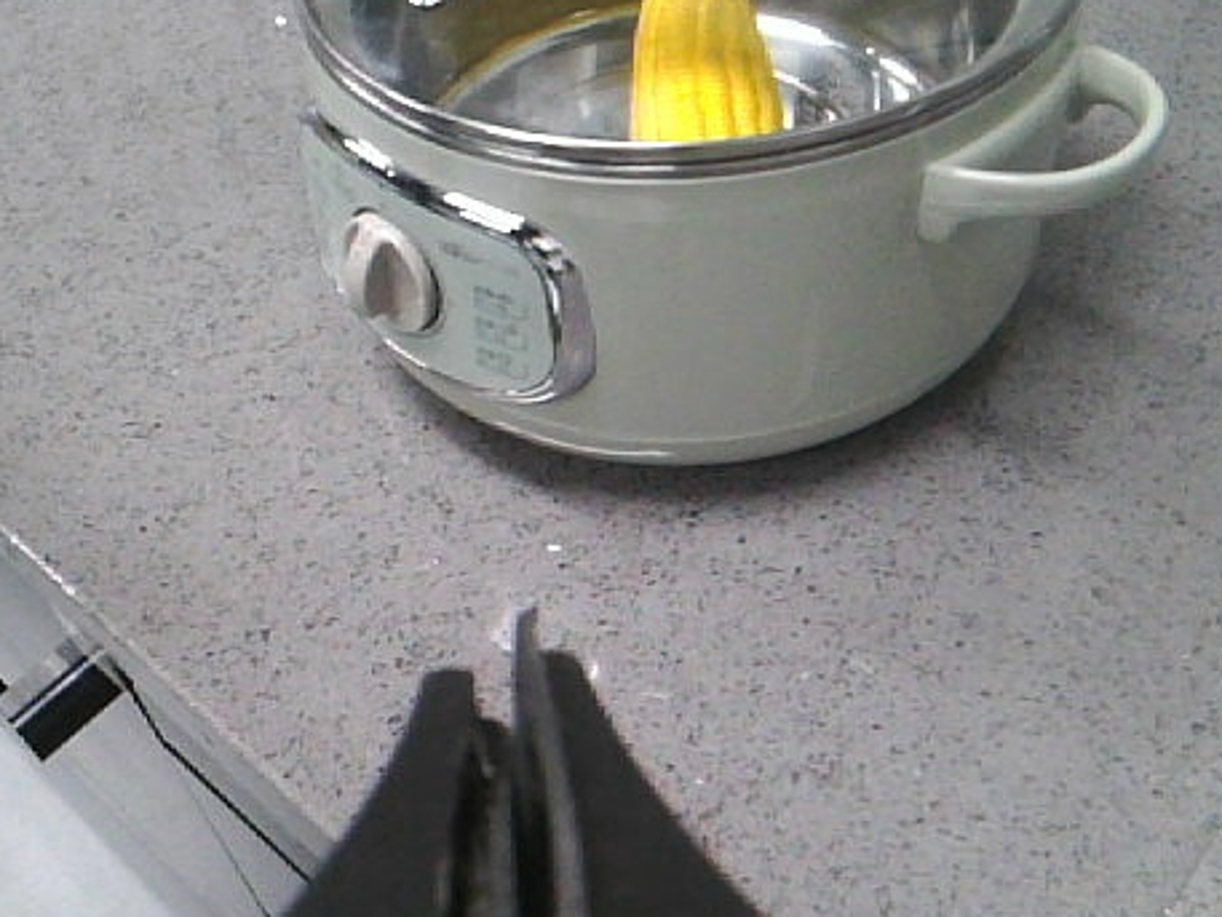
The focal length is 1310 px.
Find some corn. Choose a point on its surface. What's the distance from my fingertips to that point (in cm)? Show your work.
Where the fingertips would meet: at (514, 766), depth ≈ 11.7 cm
Corn: at (707, 86), depth ≈ 41.8 cm
Ahead = object depth - fingertip depth = 41.8 - 11.7 = 30.1 cm
Right of the fingertips ≈ 6.9 cm
Down from the fingertips ≈ -13.3 cm
Total distance = √(ahead² + right² + down²) = √(30.1² + 6.9² + (-13.3)²) = 33.6 cm
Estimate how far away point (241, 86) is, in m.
0.62
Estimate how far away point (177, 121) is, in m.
0.61
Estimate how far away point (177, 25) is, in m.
0.67
